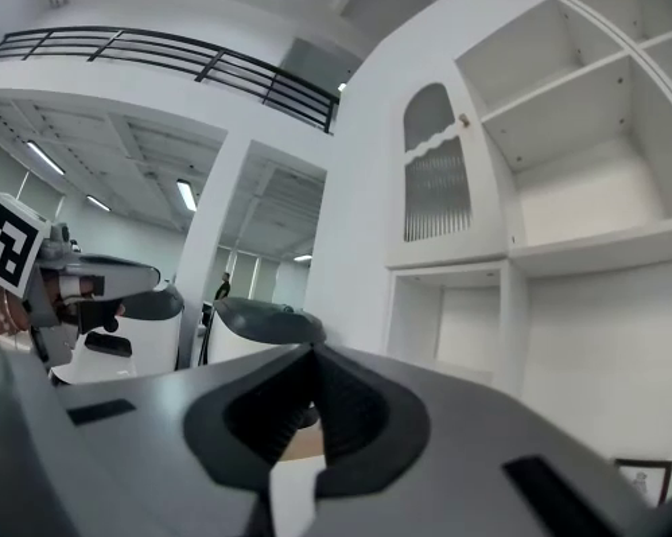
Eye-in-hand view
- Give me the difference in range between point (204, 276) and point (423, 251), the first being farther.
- roughly 0.81 meters
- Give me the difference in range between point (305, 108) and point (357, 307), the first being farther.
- roughly 0.98 meters
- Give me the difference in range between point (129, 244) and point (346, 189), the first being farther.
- roughly 2.78 meters
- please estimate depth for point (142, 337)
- roughly 0.52 meters
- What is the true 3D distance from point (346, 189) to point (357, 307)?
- roughly 0.88 meters
